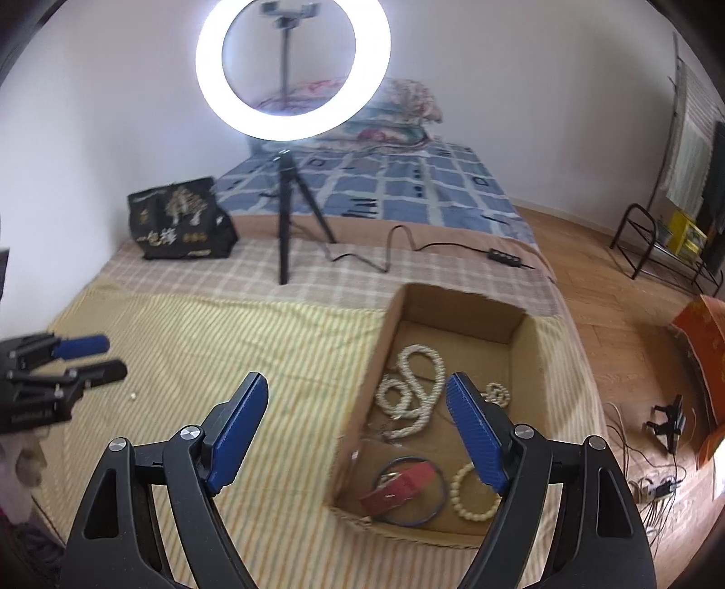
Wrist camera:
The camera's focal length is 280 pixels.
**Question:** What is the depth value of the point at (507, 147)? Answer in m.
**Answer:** 1.226

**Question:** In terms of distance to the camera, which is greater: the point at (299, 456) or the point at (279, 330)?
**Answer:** point at (279, 330)

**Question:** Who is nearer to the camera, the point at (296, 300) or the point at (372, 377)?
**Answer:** point at (372, 377)

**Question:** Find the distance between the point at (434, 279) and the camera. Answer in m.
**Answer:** 0.426

